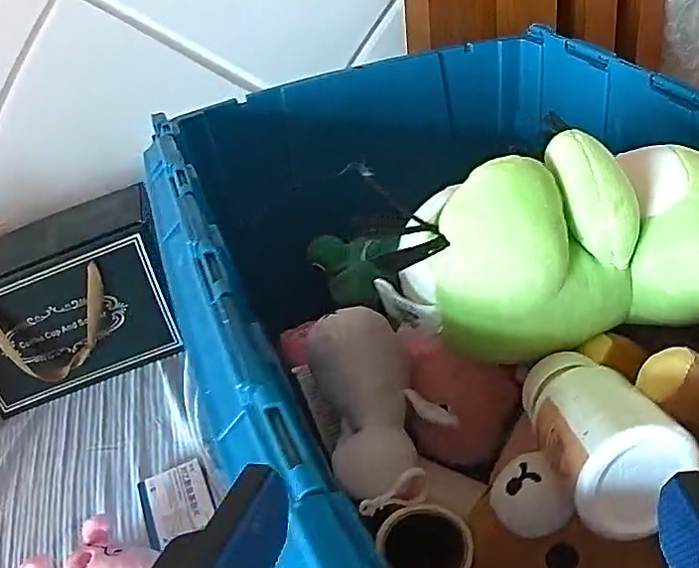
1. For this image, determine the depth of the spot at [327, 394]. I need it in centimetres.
37.6 cm from the camera.
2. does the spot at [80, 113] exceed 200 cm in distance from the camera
No
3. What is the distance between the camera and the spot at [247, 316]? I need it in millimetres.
It's roughly 267 mm from the lens.
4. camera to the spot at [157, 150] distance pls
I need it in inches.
I'd say 17.2 in.
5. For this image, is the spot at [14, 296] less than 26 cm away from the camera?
No
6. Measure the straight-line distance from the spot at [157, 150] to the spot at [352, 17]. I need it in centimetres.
The distance is about 47.6 cm.
